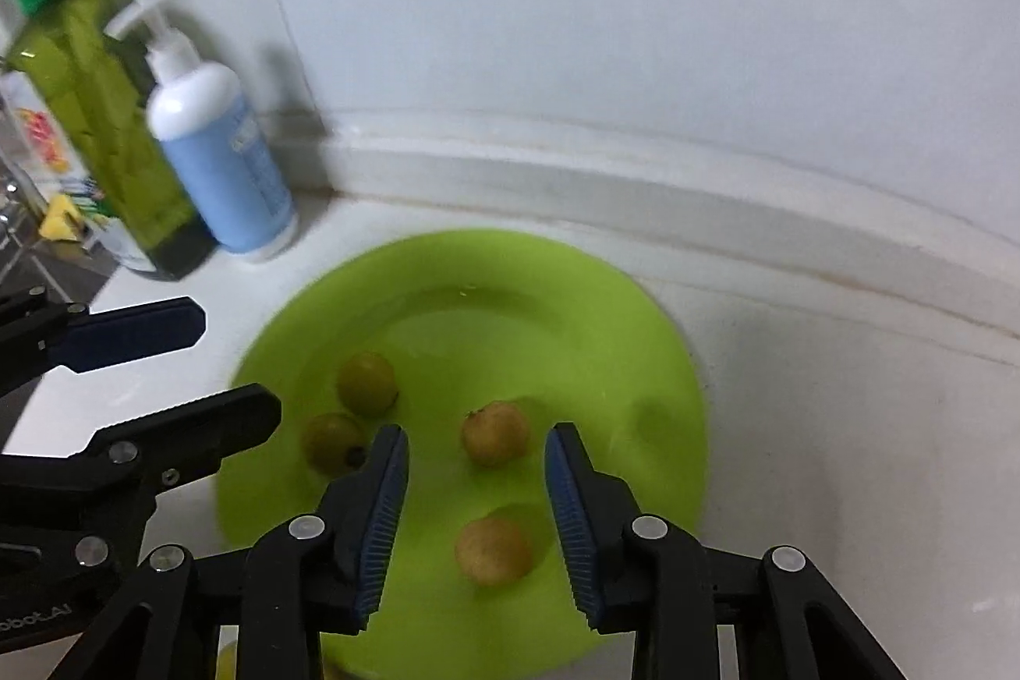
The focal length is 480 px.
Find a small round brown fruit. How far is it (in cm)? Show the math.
Pixel: (493, 433)
Edges: (464, 448), (528, 420)
Apparent span = sqrt((528 - 464)^2 + (448 - 420)^2) = 70 px
True span: about 2.8 cm
Depth = focal length * true span / apparent span = 480 * 2.8 / 70 = 19.2 cm
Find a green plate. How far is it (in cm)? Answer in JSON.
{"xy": [476, 317], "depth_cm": 24.4}
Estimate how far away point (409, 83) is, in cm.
26.0
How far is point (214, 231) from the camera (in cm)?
27.8
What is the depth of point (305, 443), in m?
0.192
